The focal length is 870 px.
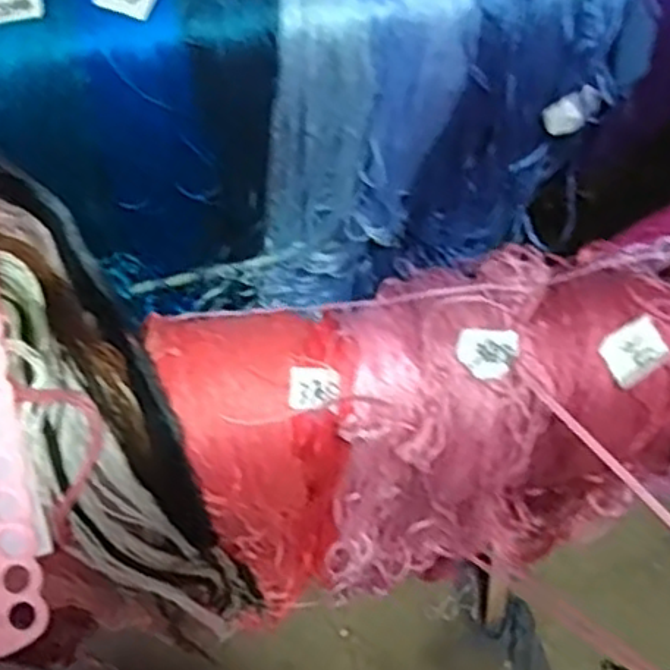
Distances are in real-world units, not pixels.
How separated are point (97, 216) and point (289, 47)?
16.5 centimetres

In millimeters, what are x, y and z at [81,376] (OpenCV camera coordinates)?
(-109, 18, 372)

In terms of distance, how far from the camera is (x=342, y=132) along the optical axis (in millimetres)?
480

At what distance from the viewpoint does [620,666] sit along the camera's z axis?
131.7 cm

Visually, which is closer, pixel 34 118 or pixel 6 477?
pixel 6 477

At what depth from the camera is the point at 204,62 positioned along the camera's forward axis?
42.5 cm

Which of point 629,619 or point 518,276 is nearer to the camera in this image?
point 518,276

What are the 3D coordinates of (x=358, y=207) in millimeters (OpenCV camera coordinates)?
(15, -80, 548)

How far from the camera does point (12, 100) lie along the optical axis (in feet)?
1.345

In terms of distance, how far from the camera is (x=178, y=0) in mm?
416

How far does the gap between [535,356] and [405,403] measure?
6.2 centimetres

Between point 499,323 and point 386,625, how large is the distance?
1.030 metres

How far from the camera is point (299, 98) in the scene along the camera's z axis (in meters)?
0.454

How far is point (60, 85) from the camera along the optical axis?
16.43 inches

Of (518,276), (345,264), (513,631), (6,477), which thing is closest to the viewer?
(6,477)

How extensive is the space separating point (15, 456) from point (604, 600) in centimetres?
125.3

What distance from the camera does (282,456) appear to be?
1.285 ft

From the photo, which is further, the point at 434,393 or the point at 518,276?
the point at 518,276

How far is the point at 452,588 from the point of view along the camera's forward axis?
1.315m

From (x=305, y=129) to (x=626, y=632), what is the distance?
1188mm

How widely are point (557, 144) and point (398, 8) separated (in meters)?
0.141

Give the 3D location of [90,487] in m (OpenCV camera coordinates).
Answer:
(-0.105, 0.066, 0.370)

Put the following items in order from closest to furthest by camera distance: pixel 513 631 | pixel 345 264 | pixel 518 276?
pixel 518 276 → pixel 345 264 → pixel 513 631
